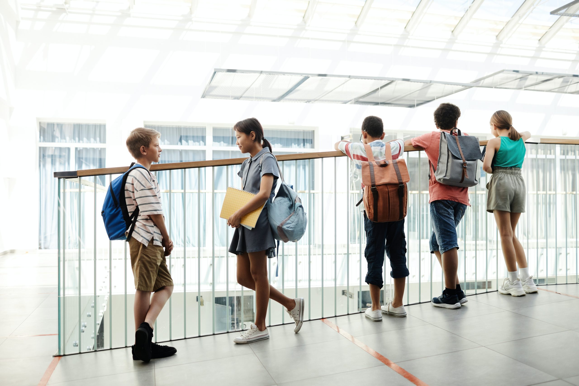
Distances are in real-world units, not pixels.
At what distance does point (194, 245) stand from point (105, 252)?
3.76 ft

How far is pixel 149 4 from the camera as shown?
352 inches

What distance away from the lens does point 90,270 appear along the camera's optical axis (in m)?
3.89

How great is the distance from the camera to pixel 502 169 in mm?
3012

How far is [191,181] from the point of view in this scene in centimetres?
802

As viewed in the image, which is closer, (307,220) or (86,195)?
(307,220)

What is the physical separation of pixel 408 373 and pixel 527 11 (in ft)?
36.0

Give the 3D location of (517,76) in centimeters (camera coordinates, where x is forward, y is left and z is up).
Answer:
(749, -379, 195)

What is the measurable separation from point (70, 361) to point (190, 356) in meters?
0.60

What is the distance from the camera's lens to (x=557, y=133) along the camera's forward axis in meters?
11.0

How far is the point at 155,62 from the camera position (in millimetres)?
8883

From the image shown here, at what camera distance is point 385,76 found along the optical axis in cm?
1022

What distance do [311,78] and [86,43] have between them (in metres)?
4.75

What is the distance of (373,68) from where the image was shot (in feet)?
33.0

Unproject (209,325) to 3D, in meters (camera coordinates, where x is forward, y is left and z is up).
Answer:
(5.79, 1.03, -1.70)

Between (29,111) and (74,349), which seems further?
(29,111)

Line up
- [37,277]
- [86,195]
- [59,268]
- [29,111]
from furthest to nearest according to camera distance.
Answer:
[29,111] → [37,277] → [86,195] → [59,268]

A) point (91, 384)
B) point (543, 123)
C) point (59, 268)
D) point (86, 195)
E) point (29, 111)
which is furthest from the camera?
point (543, 123)

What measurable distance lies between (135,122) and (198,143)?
1299 mm

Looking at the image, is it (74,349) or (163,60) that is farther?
(163,60)

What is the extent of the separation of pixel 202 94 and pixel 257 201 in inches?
239

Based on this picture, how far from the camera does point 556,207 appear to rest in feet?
12.7

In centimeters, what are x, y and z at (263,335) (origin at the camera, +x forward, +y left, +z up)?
(242, 14, -77)
